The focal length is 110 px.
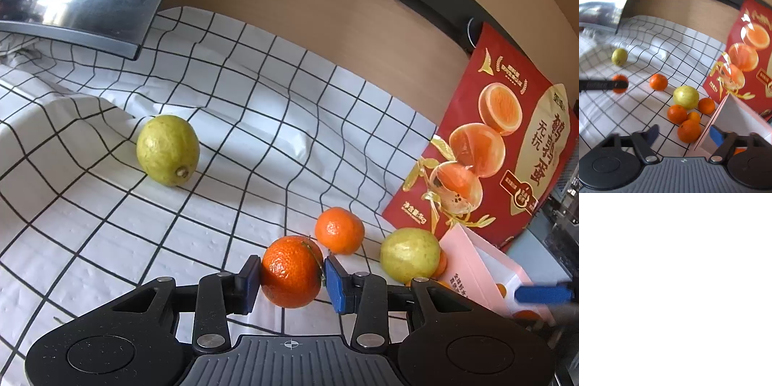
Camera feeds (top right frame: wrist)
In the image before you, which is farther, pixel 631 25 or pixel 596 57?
pixel 631 25

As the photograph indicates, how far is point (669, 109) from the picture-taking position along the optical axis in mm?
235

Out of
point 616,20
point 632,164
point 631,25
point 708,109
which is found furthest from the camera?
point 631,25

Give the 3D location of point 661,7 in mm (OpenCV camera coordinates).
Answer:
(-65, -356, 338)

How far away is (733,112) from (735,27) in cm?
24.3

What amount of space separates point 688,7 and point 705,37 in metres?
0.14

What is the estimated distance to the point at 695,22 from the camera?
0.33m

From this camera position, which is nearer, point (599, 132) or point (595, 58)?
point (599, 132)

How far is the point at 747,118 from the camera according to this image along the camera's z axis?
0.861ft

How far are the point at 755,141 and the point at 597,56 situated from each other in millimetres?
468

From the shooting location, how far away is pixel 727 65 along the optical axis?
279 mm

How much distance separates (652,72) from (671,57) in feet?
0.27

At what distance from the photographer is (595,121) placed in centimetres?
18.3

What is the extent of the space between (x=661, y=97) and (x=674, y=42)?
0.723ft

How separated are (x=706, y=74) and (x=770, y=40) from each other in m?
0.25

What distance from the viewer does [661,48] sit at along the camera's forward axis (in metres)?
0.36

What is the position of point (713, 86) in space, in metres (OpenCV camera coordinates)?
(0.118, -0.032, 0.335)

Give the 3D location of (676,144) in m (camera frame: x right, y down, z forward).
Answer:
(0.002, 0.096, 0.206)

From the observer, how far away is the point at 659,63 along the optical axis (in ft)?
1.19

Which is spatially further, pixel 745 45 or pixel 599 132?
pixel 745 45

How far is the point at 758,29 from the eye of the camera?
7.10 inches

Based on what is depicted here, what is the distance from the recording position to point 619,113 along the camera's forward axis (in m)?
0.22

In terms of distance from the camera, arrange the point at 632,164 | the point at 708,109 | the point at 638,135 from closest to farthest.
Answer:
the point at 632,164 → the point at 638,135 → the point at 708,109
